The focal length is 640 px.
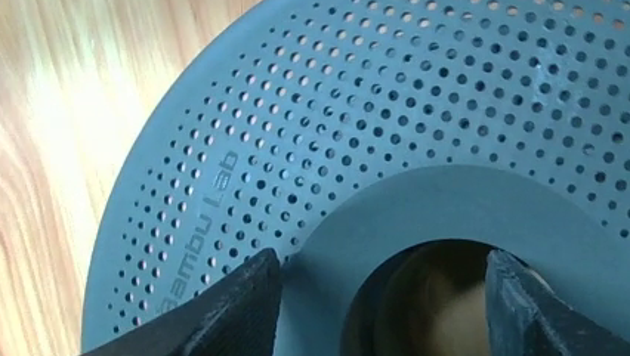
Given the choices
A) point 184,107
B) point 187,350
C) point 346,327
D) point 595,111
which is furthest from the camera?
point 184,107

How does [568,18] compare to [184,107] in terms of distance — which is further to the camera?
[184,107]

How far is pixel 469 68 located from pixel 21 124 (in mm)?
207

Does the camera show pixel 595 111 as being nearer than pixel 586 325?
No

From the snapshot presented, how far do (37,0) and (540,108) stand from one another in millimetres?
226

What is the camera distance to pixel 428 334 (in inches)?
6.53

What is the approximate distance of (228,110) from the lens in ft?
0.547

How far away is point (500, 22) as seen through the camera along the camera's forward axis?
141mm

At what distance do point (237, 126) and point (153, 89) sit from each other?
10.3 cm

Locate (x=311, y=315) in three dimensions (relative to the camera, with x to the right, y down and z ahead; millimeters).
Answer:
(0, 33, 154)

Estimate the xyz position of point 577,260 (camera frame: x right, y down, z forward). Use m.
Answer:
(0.057, 0.018, 0.131)

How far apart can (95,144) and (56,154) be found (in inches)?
0.74

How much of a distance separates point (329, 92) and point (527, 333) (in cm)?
8.0

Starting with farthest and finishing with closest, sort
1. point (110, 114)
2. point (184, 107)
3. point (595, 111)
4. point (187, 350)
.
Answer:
point (110, 114) > point (184, 107) > point (595, 111) > point (187, 350)

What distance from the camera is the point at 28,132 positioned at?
279 millimetres

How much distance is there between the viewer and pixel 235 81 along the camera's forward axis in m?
0.167

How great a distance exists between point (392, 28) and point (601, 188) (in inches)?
2.41

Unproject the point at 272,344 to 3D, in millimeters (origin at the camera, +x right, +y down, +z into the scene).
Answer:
(-9, 37, 144)

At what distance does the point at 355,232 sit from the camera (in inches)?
5.95

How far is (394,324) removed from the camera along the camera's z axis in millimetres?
164

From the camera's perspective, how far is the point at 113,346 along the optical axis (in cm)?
9.2

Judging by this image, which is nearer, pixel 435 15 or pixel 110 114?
pixel 435 15

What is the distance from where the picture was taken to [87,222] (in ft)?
0.866
